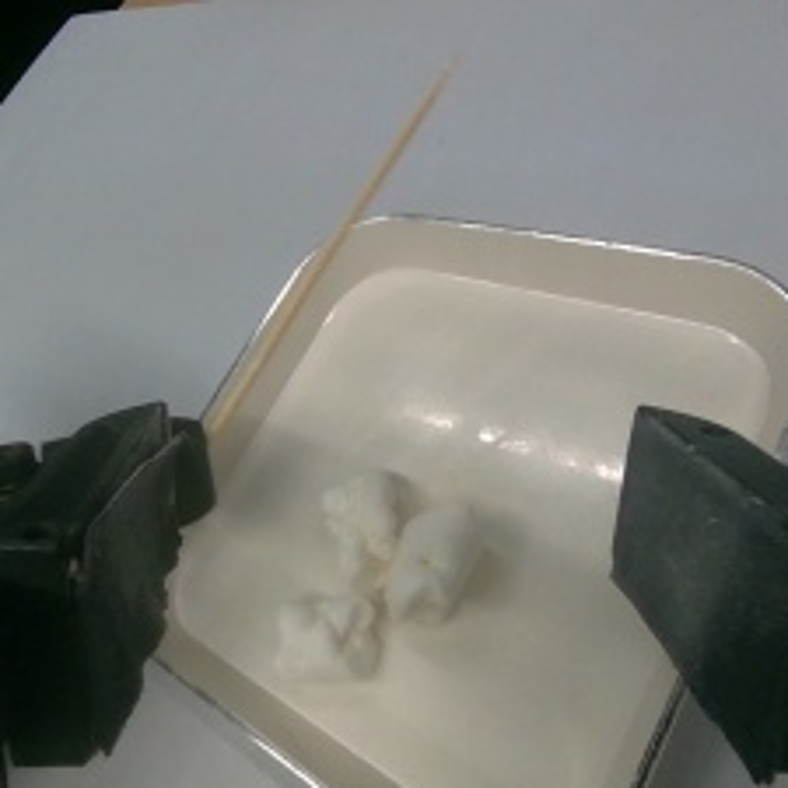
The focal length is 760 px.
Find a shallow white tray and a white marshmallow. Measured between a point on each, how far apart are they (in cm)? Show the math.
Shallow white tray: at (460, 365), depth: about 22.3 cm
White marshmallow: at (439, 551), depth: about 17.5 cm
Difference across the image: about 4.8 cm
Depth difference = 22.3 - 17.5 = 4.8 cm
Distance = sqrt(difference across the image^2 + depth difference^2) = sqrt(4.8^2 + 4.8^2) = 6.8 cm
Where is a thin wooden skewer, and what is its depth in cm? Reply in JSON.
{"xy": [288, 306], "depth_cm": 24.9}
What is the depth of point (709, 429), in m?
0.09
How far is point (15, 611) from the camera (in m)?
0.07
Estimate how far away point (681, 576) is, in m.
0.09
